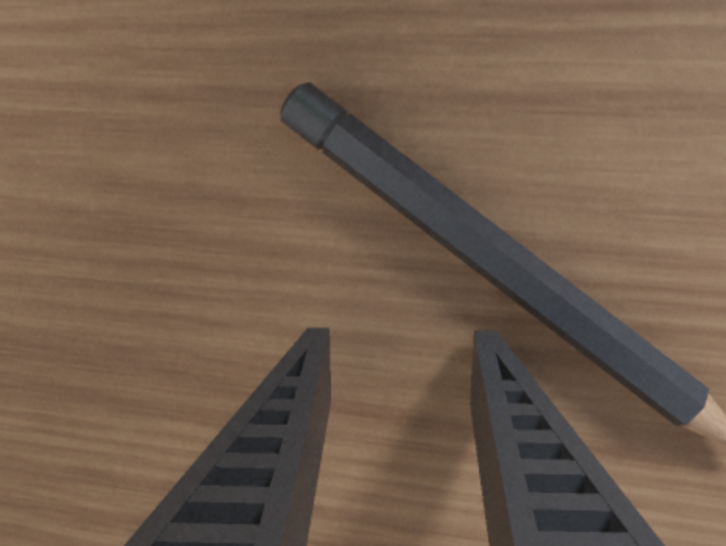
Depth comparison of the spot at (33, 204) and the spot at (524, 237): the farther is the spot at (33, 204).
The photo places the spot at (314, 66) at a depth of 132 millimeters.
Depth comparison of the spot at (193, 366) and the spot at (358, 165): the farther is the spot at (193, 366).
The distance from the camera to the pencil at (507, 265) is 123 millimeters.
The depth of the spot at (20, 437) is 170 millimeters.
